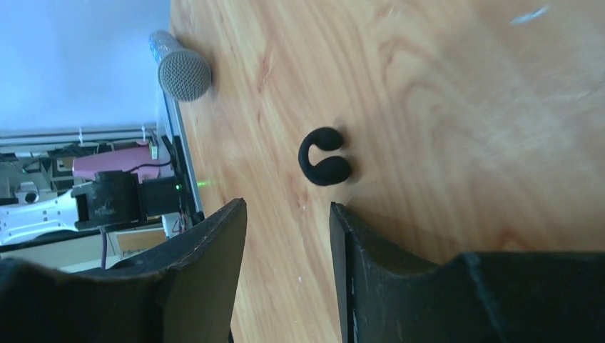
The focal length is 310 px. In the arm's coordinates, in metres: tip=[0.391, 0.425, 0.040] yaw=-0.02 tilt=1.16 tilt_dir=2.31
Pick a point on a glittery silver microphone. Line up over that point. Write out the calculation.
Glittery silver microphone: at (183, 68)
Going straight down, the gripper lands at: (325, 200)
Error right in the picture ≈ -0.186 m
Error up in the picture ≈ 0.093 m
Picture right, in the arm's axes = (cos(yaw), sin(yaw)) = (cos(-0.02), sin(-0.02)) = (1.000, -0.020)
Picture up, in the arm's axes = (-sin(yaw), cos(yaw)) = (0.020, 1.000)
Move = error right · picture right + error up · picture up = -0.186 · (1.000, -0.020) + 0.093 · (0.020, 1.000) = (-0.184, 0.097) m
Target = tip + move = (0.391, 0.425) + (-0.184, 0.097) = (0.207, 0.522) m
Length of the move = √((-0.184)² + 0.097²) = 0.208 m
Lined up to begin with (within 0.02 m)? 0.208 ≥ 0.02, so no
